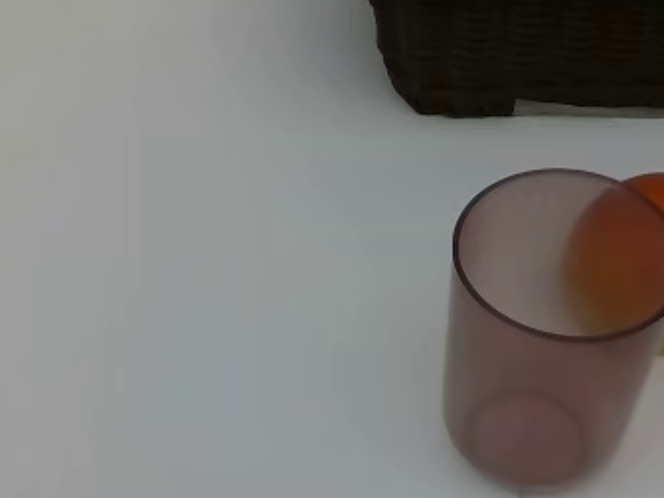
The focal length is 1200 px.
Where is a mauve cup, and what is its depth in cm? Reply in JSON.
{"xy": [570, 263], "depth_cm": 40.6}
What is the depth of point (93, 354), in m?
0.465
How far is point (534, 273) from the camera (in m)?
0.410
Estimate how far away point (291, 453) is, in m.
0.439
